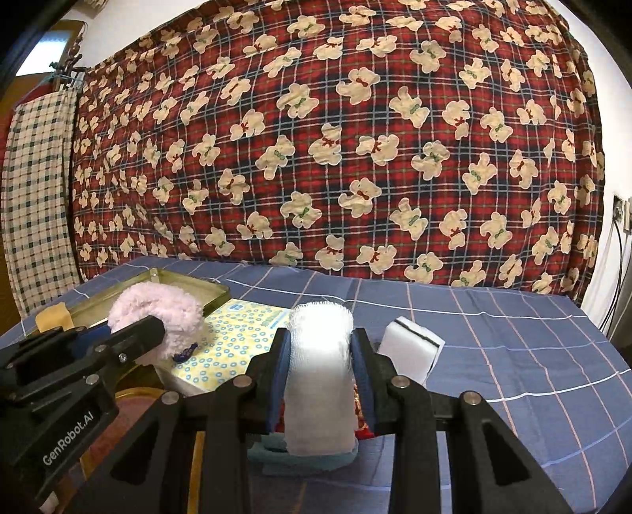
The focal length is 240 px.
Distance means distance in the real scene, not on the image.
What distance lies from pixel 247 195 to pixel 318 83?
0.253 metres

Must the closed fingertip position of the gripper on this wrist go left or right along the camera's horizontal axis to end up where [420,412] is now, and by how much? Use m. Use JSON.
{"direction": "right", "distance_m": 0.030}

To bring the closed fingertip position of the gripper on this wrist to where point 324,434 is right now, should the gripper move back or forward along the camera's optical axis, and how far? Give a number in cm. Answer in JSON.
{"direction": "back", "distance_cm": 3.6}

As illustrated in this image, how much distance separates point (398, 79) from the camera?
11.91 inches

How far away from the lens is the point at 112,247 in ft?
2.029

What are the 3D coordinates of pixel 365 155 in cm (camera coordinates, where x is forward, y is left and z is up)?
(37.6, -8.0, 20.0)

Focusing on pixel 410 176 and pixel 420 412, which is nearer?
pixel 420 412

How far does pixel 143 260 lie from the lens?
21.42 inches

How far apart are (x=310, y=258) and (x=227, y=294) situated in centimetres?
22.8

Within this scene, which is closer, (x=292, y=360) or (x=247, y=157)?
(x=292, y=360)

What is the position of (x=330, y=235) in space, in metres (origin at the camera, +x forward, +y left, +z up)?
(0.449, -0.021, 0.068)

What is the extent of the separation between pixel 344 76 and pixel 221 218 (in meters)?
0.366

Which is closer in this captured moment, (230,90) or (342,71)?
(342,71)

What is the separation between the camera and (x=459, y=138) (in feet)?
1.079

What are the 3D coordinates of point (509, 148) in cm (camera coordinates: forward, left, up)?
(30.7, -35.9, 23.3)

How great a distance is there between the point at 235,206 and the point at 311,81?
0.935 feet

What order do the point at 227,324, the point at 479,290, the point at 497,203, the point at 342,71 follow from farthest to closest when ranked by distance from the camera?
1. the point at 479,290
2. the point at 497,203
3. the point at 342,71
4. the point at 227,324

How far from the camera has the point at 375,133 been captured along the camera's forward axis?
1.178 ft

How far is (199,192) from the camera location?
45.7 centimetres

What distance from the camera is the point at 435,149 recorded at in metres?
0.348

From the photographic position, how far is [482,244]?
393 millimetres

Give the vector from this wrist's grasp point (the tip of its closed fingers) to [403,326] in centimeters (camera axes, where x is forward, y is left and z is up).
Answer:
(7.6, -7.5, -1.2)

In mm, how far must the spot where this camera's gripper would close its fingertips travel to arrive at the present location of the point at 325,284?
300

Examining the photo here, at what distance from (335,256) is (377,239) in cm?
8.8

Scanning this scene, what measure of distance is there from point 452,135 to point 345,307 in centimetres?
35.4

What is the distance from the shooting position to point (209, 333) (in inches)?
7.76

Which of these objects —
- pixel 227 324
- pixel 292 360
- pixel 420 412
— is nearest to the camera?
pixel 420 412
